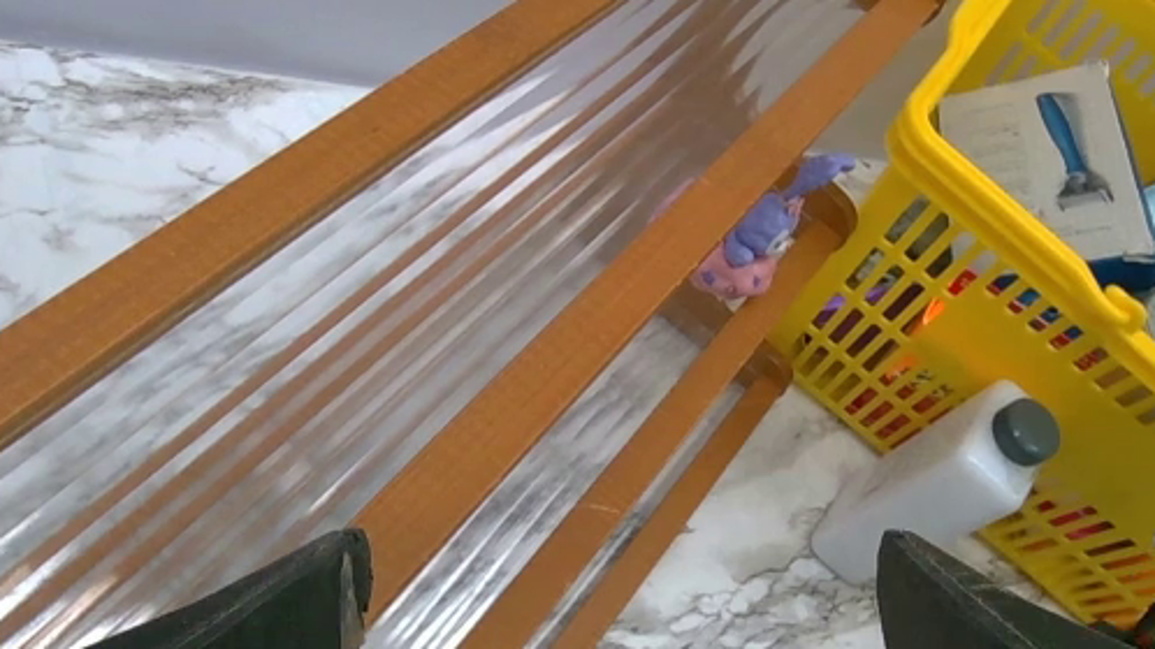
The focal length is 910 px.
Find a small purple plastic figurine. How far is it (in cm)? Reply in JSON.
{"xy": [736, 270], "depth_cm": 43.9}
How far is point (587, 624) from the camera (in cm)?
50.8
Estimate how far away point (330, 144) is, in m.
0.250
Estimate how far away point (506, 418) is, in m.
0.238
